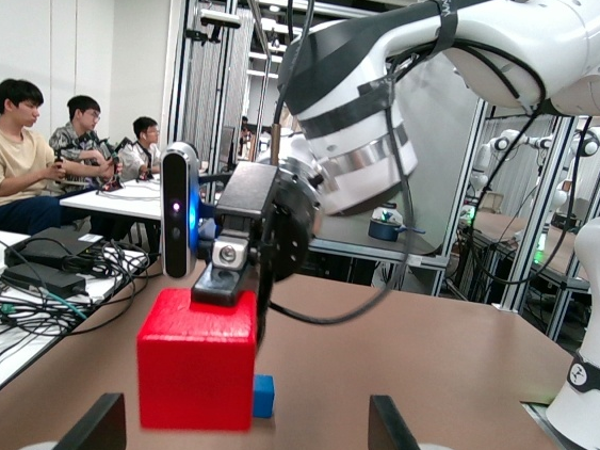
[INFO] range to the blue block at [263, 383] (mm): 677
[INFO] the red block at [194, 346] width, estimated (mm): 71
